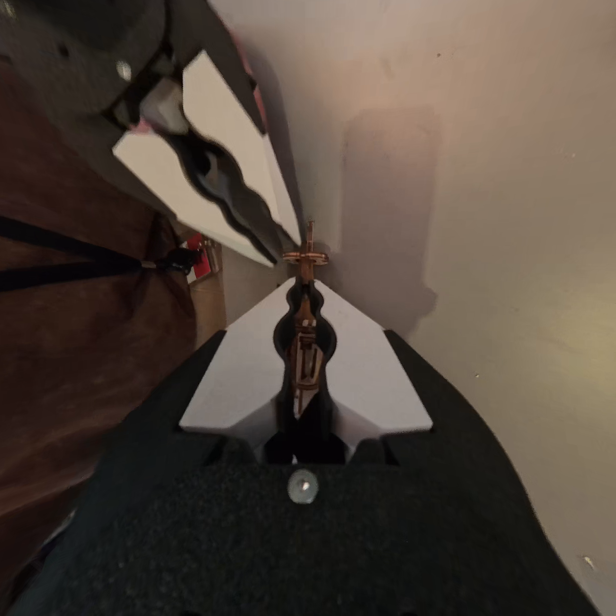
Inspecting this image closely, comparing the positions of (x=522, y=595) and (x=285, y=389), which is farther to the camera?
(x=285, y=389)

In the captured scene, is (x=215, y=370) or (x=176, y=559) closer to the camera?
(x=176, y=559)

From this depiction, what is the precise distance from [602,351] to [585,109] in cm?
10.0

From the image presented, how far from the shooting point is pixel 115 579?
0.129 feet

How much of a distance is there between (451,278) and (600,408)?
0.085 metres

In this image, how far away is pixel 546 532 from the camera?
0.447 feet

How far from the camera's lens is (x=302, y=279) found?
0.146 m

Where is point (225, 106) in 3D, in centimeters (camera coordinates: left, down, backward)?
(4.1, -10.0, -12.8)

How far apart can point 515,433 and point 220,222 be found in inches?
7.87

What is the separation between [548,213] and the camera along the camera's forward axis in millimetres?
113

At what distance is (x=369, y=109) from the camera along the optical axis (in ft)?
0.475

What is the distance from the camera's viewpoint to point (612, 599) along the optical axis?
12.6cm

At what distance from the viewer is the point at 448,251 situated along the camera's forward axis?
137 mm

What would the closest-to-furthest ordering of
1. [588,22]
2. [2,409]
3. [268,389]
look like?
1. [268,389]
2. [588,22]
3. [2,409]

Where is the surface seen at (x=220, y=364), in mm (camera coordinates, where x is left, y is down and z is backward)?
(28, 18, -82)

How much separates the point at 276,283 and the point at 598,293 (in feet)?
0.583

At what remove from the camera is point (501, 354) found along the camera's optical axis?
0.436 ft

